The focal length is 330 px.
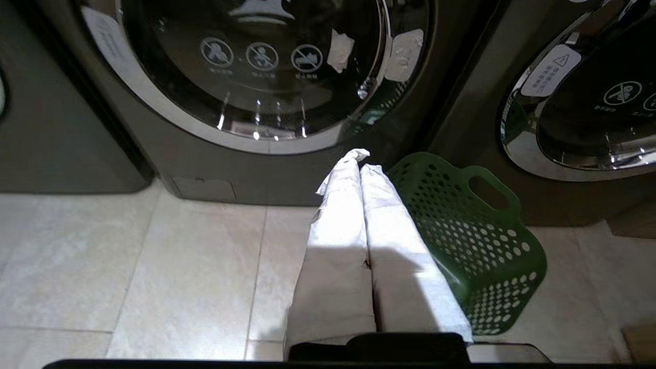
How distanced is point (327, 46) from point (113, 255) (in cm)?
80.5

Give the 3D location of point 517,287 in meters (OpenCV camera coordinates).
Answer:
(0.408, 0.216, 0.717)

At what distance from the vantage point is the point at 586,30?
1.578 feet

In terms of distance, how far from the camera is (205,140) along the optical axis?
0.743 metres

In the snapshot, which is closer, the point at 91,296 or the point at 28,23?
the point at 28,23

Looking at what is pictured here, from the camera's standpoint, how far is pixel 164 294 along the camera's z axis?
86.8 centimetres

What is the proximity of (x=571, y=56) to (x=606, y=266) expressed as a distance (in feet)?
2.712

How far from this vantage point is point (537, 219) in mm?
1015

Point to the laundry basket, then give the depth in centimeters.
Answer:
[476,241], 84.8 centimeters

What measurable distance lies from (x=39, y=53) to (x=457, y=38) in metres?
0.710

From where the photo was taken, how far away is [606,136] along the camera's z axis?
683 mm

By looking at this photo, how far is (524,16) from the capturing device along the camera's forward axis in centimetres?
48.8

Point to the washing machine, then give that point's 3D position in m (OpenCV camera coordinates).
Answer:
(256, 66), at (-0.127, -0.215, 0.591)

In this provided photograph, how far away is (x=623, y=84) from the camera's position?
1.856 feet

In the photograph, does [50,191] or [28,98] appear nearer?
[28,98]

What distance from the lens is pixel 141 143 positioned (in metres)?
0.767

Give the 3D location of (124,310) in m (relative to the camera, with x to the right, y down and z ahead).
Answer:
(-0.518, 0.312, 0.841)

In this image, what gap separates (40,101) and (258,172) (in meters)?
0.459
